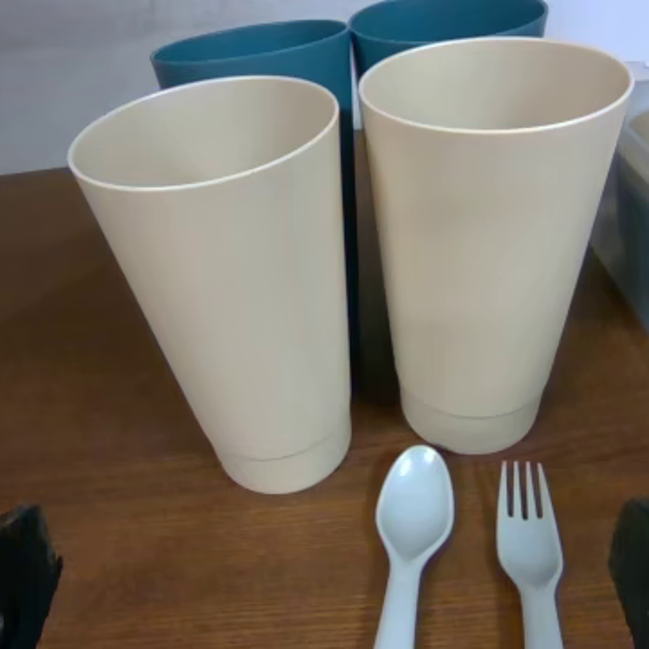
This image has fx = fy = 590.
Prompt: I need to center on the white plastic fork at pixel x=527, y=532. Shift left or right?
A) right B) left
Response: A) right

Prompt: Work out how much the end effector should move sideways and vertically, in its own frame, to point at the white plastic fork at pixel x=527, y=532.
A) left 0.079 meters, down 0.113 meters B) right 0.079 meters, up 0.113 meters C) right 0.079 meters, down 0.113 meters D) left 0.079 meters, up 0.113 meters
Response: C) right 0.079 meters, down 0.113 meters

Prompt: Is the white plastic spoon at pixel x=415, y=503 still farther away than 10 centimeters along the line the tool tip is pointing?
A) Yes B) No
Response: A) Yes

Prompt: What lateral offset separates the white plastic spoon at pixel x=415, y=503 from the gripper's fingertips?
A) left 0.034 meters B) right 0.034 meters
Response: B) right 0.034 meters

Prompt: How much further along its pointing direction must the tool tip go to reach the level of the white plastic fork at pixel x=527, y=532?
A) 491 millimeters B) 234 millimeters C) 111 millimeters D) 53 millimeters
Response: C) 111 millimeters

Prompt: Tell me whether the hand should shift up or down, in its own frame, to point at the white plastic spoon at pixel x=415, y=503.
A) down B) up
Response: A) down

